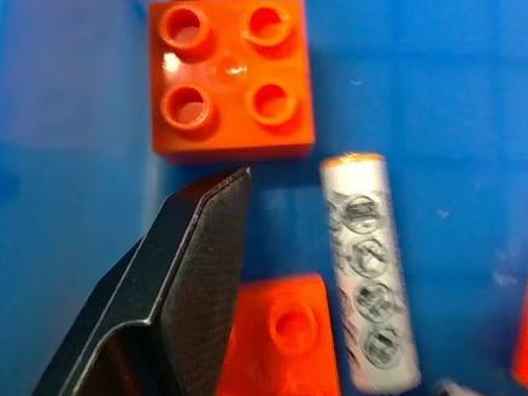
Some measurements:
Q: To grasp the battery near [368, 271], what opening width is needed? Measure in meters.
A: about 0.013 m
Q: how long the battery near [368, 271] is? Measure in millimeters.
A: about 50 mm
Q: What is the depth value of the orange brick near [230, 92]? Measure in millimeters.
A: about 94 mm
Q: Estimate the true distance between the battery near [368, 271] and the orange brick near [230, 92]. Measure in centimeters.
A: about 4.6 cm
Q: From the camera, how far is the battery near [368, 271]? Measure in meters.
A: about 0.099 m
